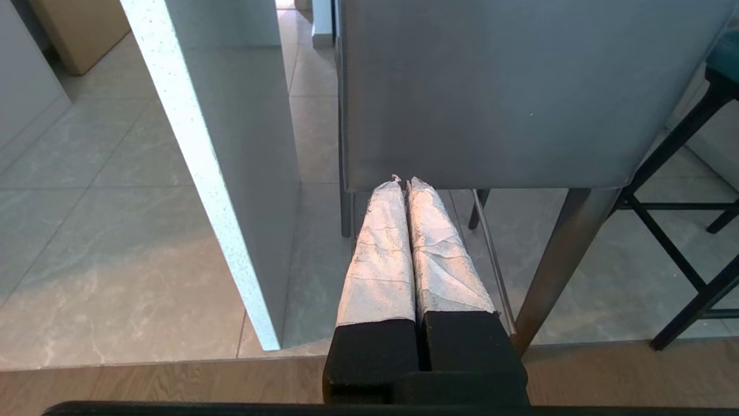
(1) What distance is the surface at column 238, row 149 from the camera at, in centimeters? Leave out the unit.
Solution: 57.7
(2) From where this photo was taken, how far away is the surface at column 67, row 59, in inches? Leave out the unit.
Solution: 68.4
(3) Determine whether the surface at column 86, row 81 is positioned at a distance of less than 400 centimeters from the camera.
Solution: Yes
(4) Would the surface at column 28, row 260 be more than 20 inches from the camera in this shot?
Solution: Yes
